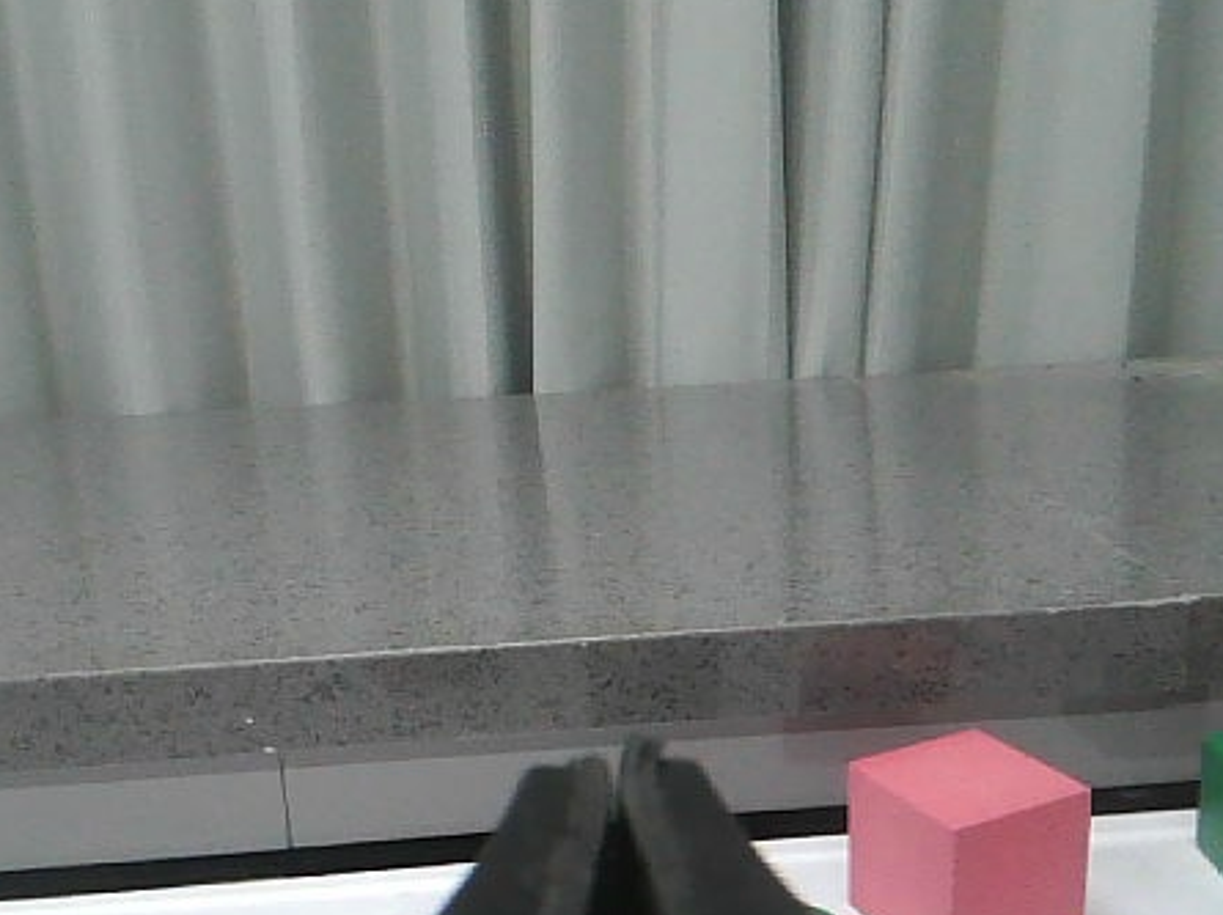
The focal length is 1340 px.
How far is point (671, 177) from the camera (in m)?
1.11
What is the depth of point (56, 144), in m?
1.10
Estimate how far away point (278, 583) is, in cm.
64.0
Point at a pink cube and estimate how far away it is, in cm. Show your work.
Location: (971, 833)
Endpoints: (850, 855), (1086, 855)
Span in pixels = 1086 - 850 = 236 px
Physical span ~ 8.4 cm
Distance = focal length * physical span / span in pixels = 1340 * 8.4 / 236 = 47.7 cm
